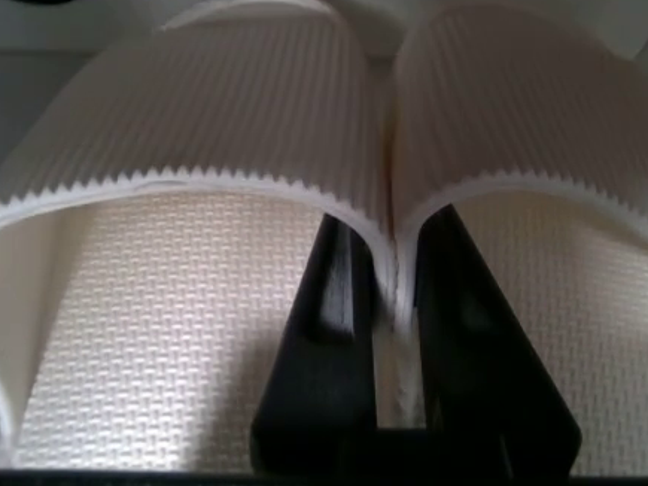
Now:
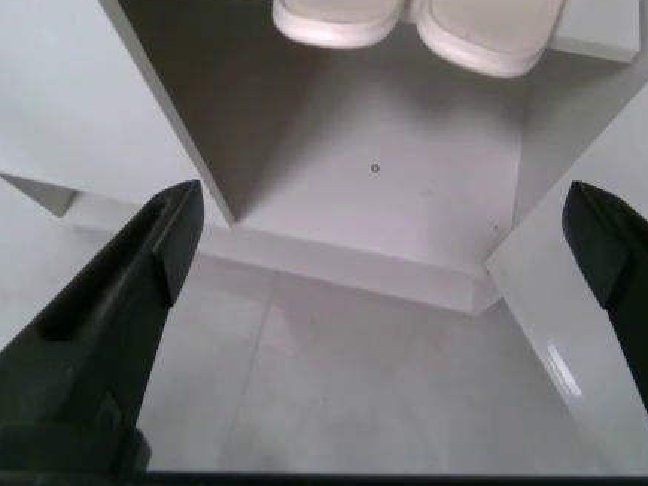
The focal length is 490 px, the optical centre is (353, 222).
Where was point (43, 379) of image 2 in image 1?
on the gripper
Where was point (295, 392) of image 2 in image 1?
out of view
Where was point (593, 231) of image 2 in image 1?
on the gripper
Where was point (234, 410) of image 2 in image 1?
out of view
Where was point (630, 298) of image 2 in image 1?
on the gripper
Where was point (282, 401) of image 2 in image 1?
out of view
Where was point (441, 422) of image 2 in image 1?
out of view
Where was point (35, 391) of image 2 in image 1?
on the gripper
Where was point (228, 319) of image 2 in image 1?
out of view
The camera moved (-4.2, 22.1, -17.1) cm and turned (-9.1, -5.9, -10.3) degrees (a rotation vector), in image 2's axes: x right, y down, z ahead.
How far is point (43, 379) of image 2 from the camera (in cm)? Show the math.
In image 1: it moves with the camera, so can't triangulate
Estimated depth ~ 6.8 cm
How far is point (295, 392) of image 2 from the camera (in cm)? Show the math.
In image 1: out of view, so can't triangulate
Estimated depth ~ 50.6 cm
